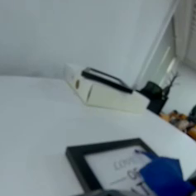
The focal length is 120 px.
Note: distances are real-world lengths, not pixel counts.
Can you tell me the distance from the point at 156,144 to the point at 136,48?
115.8 centimetres

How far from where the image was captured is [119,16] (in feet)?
2.58

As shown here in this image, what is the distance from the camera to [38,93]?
305 mm

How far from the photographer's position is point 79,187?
0.11 metres

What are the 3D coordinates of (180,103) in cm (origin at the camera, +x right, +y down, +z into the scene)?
(288.0, 9.0, 389.4)

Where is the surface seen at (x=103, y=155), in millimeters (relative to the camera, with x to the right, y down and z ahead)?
(7, 77, 154)

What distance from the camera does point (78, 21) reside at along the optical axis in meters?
0.59

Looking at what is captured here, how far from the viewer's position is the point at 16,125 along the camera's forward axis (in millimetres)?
168

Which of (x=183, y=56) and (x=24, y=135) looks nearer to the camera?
(x=24, y=135)

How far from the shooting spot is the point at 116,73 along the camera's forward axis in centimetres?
112.3

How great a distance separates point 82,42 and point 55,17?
0.20 meters

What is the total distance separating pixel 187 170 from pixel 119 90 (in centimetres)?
26.4

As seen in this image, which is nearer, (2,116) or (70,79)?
(2,116)

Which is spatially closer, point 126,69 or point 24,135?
point 24,135

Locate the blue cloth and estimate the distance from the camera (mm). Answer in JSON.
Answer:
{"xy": [164, 177], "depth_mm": 114}

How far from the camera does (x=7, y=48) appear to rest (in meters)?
0.40

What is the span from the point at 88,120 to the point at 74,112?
3.5 cm

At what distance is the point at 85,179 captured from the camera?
0.10 meters
